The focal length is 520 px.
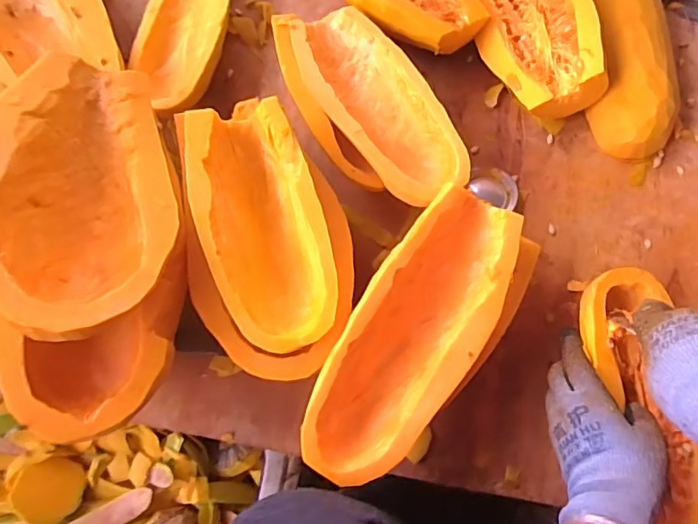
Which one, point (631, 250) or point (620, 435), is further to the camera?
point (631, 250)

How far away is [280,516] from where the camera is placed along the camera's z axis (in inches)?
13.43

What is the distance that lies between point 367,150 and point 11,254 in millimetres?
272

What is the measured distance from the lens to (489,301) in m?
0.411

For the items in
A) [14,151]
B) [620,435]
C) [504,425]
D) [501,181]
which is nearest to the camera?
[620,435]

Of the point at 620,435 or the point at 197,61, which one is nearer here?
the point at 620,435

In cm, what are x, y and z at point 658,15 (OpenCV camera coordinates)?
(33.6, -26.7, 50.8)

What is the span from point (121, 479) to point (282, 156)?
396 mm

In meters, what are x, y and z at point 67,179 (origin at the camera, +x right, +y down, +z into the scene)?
(-0.224, -0.069, 0.460)

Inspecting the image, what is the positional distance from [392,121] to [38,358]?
0.350m

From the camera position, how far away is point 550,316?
487 millimetres

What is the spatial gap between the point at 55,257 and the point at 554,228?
17.16 inches

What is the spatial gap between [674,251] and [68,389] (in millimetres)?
548

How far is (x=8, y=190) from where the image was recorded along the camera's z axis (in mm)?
409

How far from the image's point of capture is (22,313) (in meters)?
0.347

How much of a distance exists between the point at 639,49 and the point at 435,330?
356mm

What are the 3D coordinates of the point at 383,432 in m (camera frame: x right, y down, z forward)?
(0.031, 0.133, 0.414)

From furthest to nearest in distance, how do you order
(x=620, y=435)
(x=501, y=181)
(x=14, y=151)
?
(x=501, y=181)
(x=14, y=151)
(x=620, y=435)

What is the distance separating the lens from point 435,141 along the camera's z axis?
19.01 inches

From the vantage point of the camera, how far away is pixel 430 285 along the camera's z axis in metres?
0.448

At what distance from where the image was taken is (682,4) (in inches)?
21.73

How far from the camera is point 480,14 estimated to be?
52.6cm
